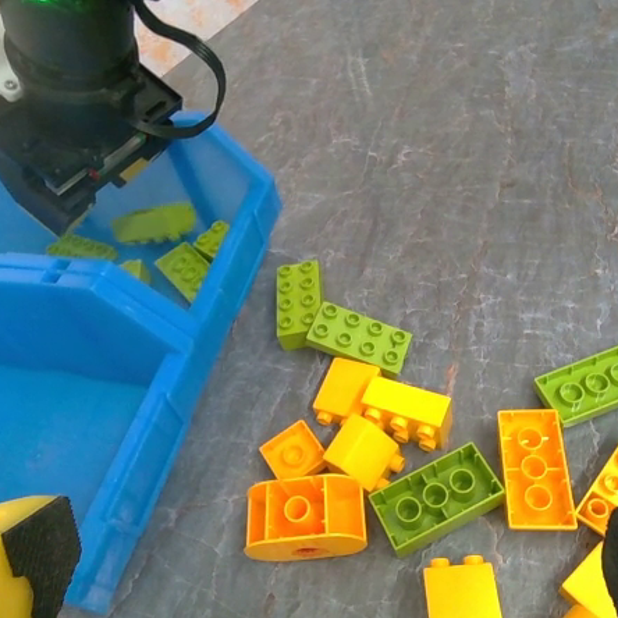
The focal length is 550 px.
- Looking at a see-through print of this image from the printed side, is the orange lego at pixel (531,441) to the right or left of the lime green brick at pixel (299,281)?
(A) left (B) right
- B
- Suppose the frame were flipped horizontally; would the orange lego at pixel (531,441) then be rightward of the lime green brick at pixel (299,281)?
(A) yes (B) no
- B
